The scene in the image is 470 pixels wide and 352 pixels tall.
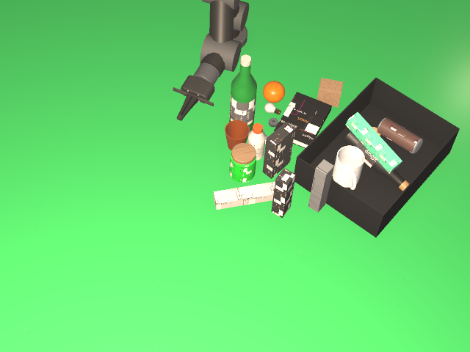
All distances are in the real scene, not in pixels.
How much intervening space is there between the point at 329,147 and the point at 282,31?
50.2 centimetres

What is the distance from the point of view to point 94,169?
2.578m

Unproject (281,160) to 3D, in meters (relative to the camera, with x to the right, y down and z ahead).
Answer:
(0.137, -0.044, 2.554)

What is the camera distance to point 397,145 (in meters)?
2.665

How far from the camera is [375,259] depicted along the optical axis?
2439mm

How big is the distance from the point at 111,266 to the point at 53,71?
74.2 cm

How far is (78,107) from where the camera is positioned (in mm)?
2706

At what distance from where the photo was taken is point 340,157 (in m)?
2.565

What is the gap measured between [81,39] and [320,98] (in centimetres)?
81.2

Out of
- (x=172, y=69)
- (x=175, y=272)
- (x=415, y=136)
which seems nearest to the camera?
(x=175, y=272)

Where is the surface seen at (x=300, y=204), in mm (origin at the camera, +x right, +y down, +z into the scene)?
(191, 84, 2533)

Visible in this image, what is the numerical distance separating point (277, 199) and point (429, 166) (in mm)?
462

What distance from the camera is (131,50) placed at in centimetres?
284.7

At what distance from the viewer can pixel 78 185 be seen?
2542 millimetres

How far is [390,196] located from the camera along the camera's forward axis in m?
2.559

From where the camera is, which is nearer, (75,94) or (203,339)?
(203,339)

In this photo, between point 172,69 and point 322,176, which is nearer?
point 322,176
